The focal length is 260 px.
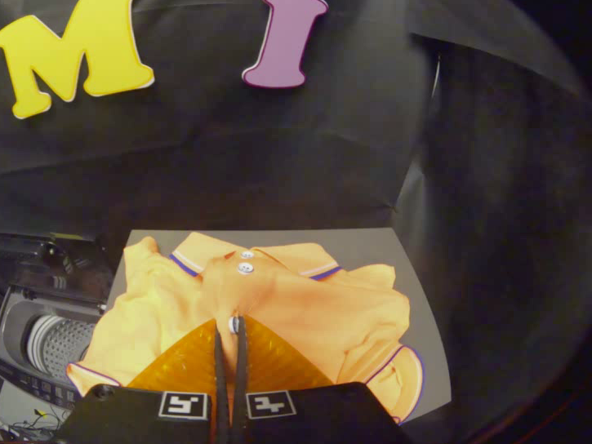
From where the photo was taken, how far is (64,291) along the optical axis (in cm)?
36.0

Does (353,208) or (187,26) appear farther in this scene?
(353,208)

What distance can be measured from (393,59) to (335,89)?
17.6 centimetres

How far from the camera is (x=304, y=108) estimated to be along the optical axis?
0.53 m

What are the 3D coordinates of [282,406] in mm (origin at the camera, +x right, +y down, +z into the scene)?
(1, 65, 61)

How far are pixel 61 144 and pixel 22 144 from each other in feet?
0.44

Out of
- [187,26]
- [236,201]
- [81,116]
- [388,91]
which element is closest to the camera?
[187,26]

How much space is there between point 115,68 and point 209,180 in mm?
388

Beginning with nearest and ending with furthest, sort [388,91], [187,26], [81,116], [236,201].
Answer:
[187,26]
[81,116]
[388,91]
[236,201]

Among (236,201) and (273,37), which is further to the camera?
(236,201)

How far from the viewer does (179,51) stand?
0.35m

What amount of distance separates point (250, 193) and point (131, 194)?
32.1 centimetres

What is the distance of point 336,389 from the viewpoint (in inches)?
2.81

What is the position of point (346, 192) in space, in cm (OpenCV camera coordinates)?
(14.2, -9.2, 71.3)

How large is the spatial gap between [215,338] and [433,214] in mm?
625

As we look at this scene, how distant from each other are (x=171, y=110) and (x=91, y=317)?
0.52m

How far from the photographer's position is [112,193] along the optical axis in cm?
56.1

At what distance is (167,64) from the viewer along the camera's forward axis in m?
0.37

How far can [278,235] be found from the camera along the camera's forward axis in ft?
1.18

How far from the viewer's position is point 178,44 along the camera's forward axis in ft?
1.12

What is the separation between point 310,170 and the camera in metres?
0.66

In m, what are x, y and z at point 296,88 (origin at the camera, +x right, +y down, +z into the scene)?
(0.018, -0.318, 0.487)

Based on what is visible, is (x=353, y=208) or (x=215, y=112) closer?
(x=215, y=112)
